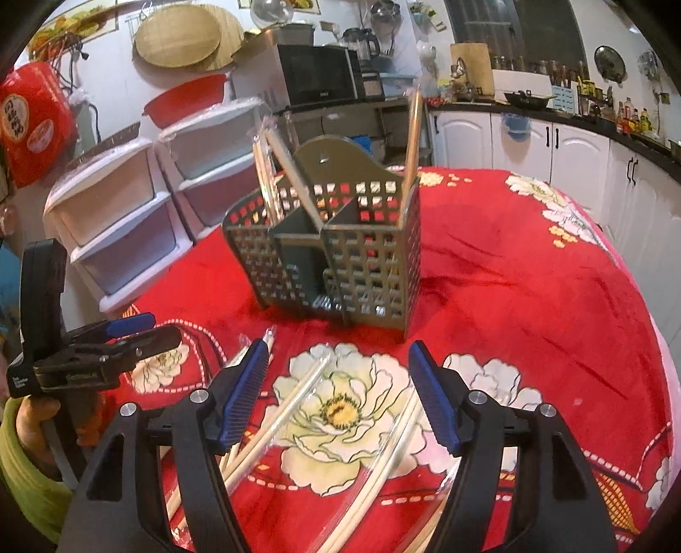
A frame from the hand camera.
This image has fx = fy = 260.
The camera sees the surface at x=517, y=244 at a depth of 278 millimetres.
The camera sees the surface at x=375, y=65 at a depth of 972 millimetres.
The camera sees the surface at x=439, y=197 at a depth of 421 millimetres.
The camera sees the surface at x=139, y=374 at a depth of 235 millimetres.
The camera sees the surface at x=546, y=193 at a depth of 389 millimetres.
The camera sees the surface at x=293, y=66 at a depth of 672 millimetres.
